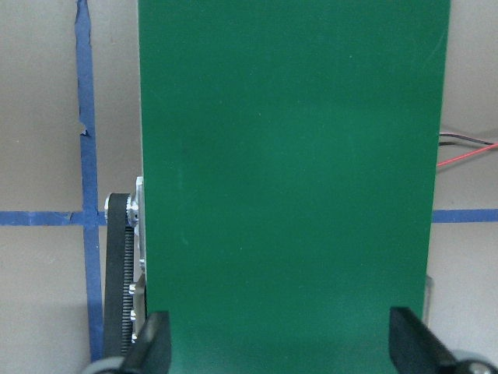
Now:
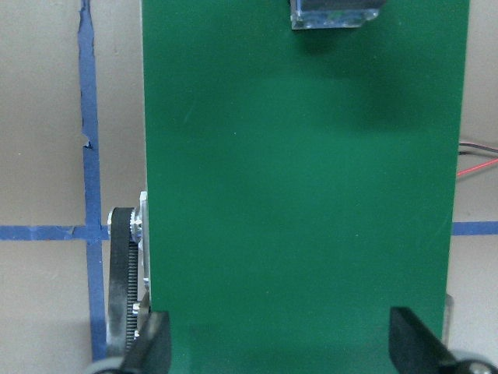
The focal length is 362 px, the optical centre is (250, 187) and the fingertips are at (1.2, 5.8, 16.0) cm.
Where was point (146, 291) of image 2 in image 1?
[142, 272]
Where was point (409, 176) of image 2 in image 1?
[393, 165]
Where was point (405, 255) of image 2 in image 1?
[389, 242]
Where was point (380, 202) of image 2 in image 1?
[368, 190]
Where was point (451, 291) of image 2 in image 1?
[432, 272]
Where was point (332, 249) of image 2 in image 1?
[324, 237]
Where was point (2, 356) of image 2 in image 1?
[2, 338]
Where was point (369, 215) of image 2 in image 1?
[357, 203]
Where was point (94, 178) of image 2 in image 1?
[91, 165]
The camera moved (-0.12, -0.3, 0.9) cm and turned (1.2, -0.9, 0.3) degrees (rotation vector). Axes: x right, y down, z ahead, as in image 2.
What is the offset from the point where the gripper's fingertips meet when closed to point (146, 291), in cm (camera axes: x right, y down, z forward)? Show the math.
In image 1: (142, 272)
Lens distortion: small
Corrected for the turn = (142, 272) rotated by (-1.2, 0.9, -0.3) degrees = (148, 280)
Shift in y = 280 − 291 = -11 px
Pixels from centre = 280 − 187 = 93 px
Depth = (focal length × move down − pixels from centre × move ahead) ÷ shift = (362 × (-0.3) − 93 × 0.9) ÷ (-11) = (-108.6 − 83.7) ÷ (-11) = -192.3 ÷ (-11) = 17.5 cm
Right of the camera = (x − centre x) × depth ÷ focal length = (146 − 250) × 17.5 ÷ 362 = -5.0 cm
Down from the camera = (y − centre y) × depth ÷ focal length = (291 − 187) × 17.5 ÷ 362 = 5.0 cm
From the fingertips = (right, down, depth) − fingertips = (-5.0, 5.0, 17.5) − (1.2, 5.8, 16.0) = (-6.2, -0.8, 1.5) cm
Would closing now pinch that exact spot? no
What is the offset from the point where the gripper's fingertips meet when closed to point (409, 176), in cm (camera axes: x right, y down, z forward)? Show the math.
In image 1: (393, 165)
Lens distortion: small
Corrected for the turn = (393, 165) rotated by (-1.2, 0.9, -0.3) degrees = (399, 172)
Shift in x = 399 − 409 = -10 px
Pixels from centre = 399 − 250 = 149 px
Depth = (focal length × move right − pixels from centre × move ahead) ÷ shift = (362 × (-0.12) − 149 × 0.9) ÷ (-10) = (-43.44 − 134.1) ÷ (-10) = -177.54 ÷ (-10) = 17.8 cm
Right of the camera = (x − centre x) × depth ÷ focal length = (409 − 250) × 17.8 ÷ 362 = 7.8 cm
Down from the camera = (y − centre y) × depth ÷ focal length = (176 − 187) × 17.8 ÷ 362 = -0.5 cm
From the fingertips = (right, down, depth) − fingertips = (7.8, -0.5, 17.8) − (1.2, 5.8, 16.0) = (6.6, -6.3, 1.8) cm
Would closing now pinch that exact spot? no
